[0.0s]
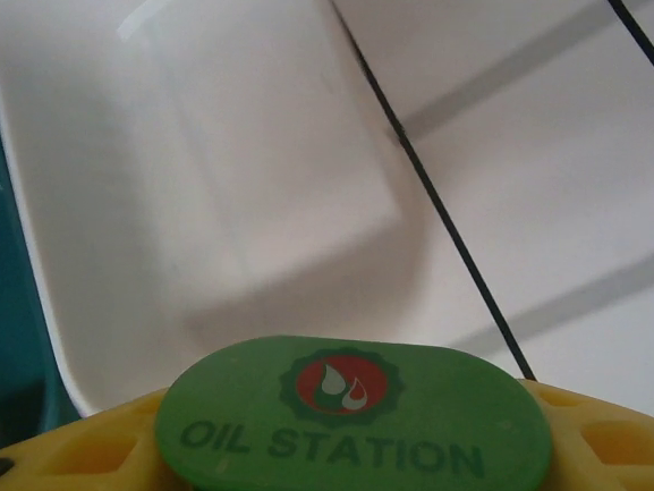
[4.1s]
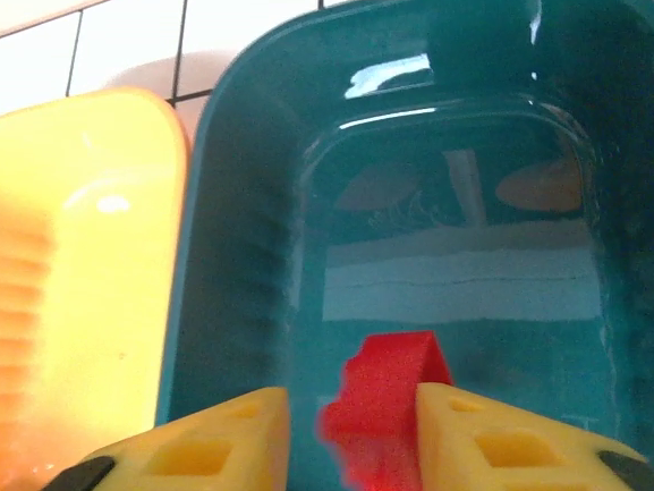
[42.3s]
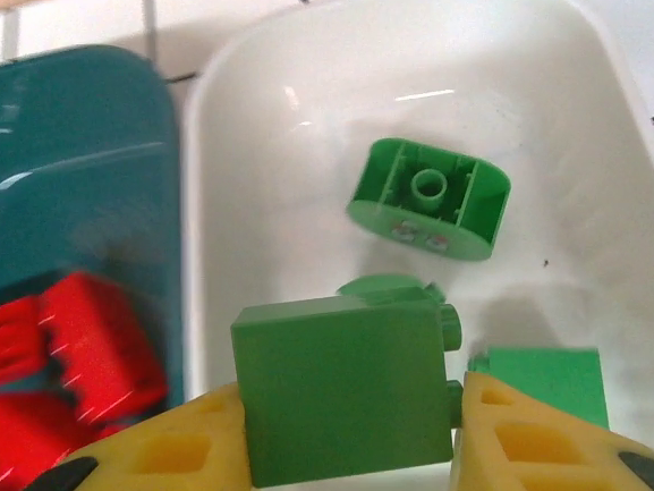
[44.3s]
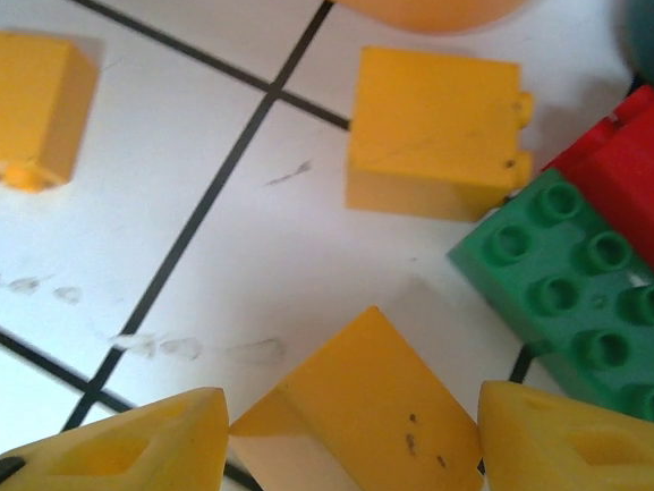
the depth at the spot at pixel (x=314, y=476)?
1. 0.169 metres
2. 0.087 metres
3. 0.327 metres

2

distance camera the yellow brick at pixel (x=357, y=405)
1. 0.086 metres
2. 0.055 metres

1

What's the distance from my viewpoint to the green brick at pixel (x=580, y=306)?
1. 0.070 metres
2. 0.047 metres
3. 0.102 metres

3

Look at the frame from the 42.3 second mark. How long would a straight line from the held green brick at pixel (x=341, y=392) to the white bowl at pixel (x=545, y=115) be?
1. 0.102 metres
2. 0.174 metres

2

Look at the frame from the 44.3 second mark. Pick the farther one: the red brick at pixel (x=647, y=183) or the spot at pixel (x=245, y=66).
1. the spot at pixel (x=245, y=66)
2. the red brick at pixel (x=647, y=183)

1

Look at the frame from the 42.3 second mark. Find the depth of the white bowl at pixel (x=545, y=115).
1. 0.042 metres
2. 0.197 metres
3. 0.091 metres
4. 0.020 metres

2

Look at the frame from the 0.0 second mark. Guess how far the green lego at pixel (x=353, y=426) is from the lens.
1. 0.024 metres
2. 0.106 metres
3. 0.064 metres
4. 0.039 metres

3

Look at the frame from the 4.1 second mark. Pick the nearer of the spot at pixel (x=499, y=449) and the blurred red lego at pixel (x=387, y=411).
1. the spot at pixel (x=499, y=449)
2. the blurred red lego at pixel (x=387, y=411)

1

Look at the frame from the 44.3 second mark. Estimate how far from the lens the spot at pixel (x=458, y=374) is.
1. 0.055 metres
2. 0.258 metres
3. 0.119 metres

3

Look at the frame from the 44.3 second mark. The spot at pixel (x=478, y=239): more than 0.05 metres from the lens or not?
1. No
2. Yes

2

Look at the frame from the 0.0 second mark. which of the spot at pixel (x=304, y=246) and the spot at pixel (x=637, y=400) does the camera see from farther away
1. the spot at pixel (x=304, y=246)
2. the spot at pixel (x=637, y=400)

1

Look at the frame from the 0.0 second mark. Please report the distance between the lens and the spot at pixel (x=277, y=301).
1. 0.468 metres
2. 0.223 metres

2

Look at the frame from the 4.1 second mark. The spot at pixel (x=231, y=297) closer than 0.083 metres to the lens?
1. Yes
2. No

2

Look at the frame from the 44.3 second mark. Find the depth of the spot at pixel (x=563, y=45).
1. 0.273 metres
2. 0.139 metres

2

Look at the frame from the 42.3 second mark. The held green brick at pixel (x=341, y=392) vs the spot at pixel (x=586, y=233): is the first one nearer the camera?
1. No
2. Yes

2

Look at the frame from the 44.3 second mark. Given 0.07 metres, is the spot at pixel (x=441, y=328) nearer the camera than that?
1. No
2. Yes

1

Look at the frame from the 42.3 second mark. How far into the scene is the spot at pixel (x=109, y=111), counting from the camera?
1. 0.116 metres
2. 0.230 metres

2

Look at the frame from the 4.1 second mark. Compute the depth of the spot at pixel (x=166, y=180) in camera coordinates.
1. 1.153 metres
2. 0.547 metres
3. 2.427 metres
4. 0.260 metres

4

